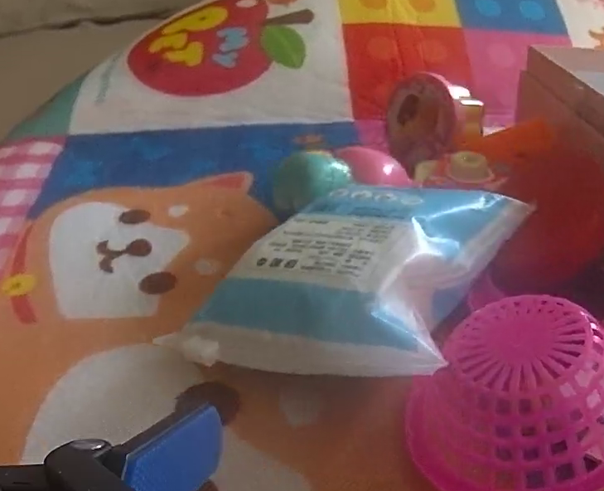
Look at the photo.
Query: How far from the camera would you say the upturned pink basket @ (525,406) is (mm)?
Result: 157 millimetres
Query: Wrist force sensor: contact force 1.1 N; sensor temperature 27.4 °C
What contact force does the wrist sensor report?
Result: 1.1 N
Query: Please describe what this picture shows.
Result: A blue and white packet lies on a colourful fabric printed with a cartoon animal and an apple, surrounded by a pink basket and several other brightly coloured items.
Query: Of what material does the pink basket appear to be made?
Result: Moulded plastic
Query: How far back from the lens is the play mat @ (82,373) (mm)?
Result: 221 millimetres
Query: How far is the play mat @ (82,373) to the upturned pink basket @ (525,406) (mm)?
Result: 158 millimetres
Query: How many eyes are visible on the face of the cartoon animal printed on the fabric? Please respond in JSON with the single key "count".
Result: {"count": 2}
